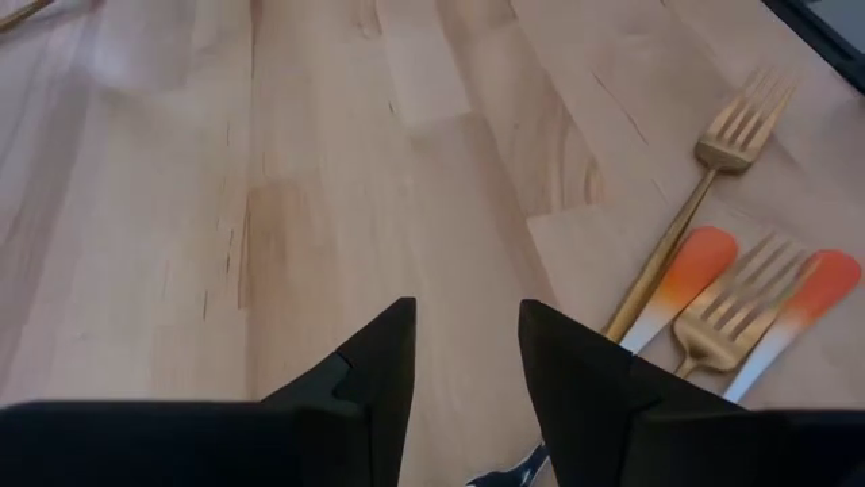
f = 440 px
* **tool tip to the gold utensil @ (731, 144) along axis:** 13 centimetres
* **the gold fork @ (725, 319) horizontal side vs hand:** right
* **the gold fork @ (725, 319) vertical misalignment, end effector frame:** 3 centimetres down
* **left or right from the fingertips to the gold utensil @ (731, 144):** right
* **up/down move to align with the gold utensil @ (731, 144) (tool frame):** 3 centimetres up
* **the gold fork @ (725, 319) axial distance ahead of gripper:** 6 centimetres
